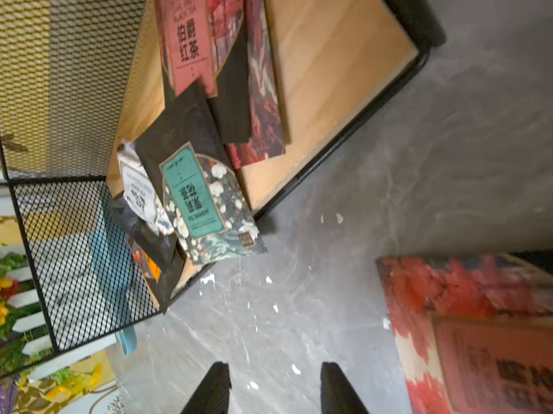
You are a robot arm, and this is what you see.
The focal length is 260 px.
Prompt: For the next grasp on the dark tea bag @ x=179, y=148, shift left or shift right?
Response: left

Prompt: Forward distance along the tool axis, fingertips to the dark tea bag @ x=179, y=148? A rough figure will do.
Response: 0.09 meters

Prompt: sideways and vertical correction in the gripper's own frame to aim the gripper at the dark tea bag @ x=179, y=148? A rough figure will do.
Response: left: 0.05 meters, up: 0.06 meters

